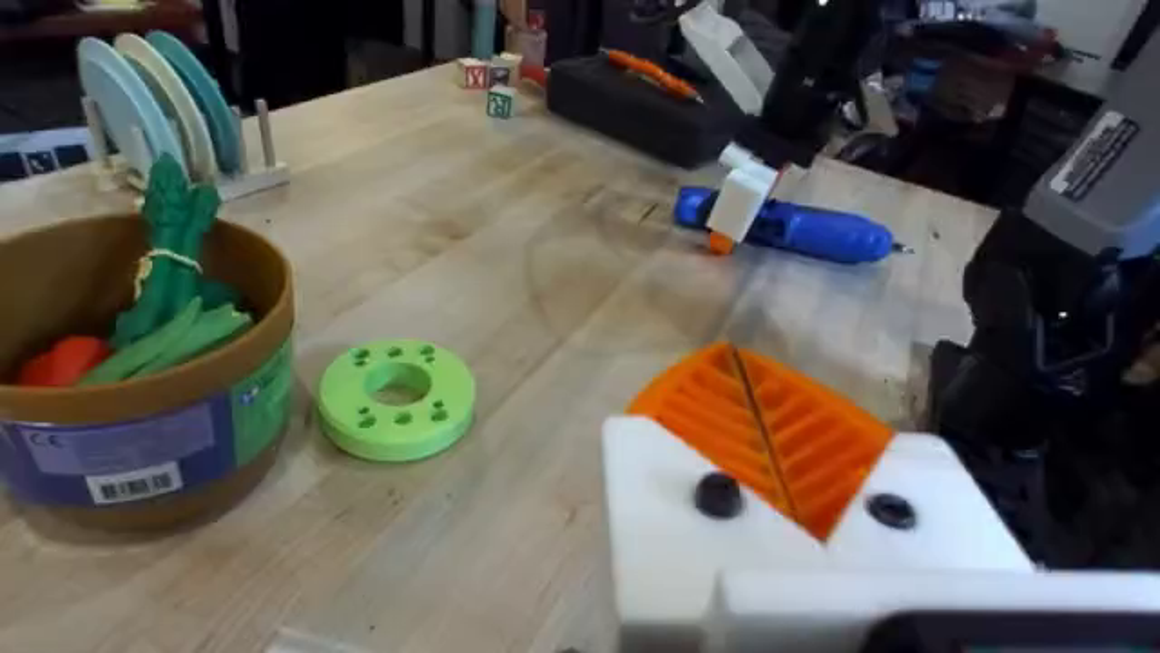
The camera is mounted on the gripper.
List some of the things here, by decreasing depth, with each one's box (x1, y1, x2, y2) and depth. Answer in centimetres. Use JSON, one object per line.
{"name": "wooden letter block", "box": [488, 62, 511, 87], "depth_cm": 89.4}
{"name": "wooden letter block", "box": [457, 58, 489, 89], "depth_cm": 88.3}
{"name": "orange pen", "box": [602, 49, 703, 103], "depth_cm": 81.6}
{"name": "wooden letter block", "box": [486, 87, 515, 118], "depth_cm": 80.5}
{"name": "black case", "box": [547, 56, 745, 169], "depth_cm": 80.3}
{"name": "green plastic ring", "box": [319, 339, 475, 463], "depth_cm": 39.3}
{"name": "brown round container", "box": [0, 216, 294, 531], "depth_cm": 32.3}
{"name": "red toy vegetable", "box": [18, 336, 111, 386], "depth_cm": 28.8}

